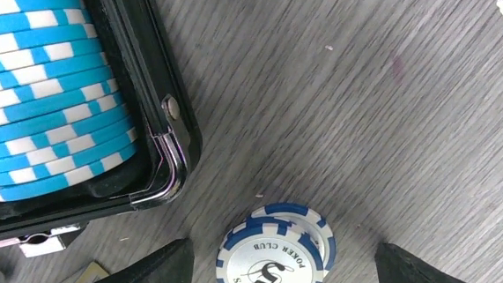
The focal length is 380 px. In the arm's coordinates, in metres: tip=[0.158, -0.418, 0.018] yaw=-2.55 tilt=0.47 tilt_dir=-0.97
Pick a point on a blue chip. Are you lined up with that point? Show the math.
Blue chip: pixel (1, 194)
Where the gripper would land: (282, 246)
Offset right in the image ≈ -0.066 m
Offset up in the image ≈ 0.041 m
Image right, in the arm's axes = (cos(yaw), sin(yaw)) = (cos(-2.55), sin(-2.55)) = (-0.830, -0.558)
Image up, in the arm's axes = (-sin(yaw), cos(yaw)) = (0.558, -0.830)
Move = offset right × image right + offset up × image up = -0.066 × (-0.830, -0.558) + 0.041 × (0.558, -0.830) = (0.078, 0.003) m
Goal = tip + move = (0.158, -0.418) + (0.078, 0.003) = (0.236, -0.415) m
Distance to move = √(0.078² + 0.003²) = 0.078 m
Lined up (within 0.02 m)? 0.078 ≥ 0.02, so no
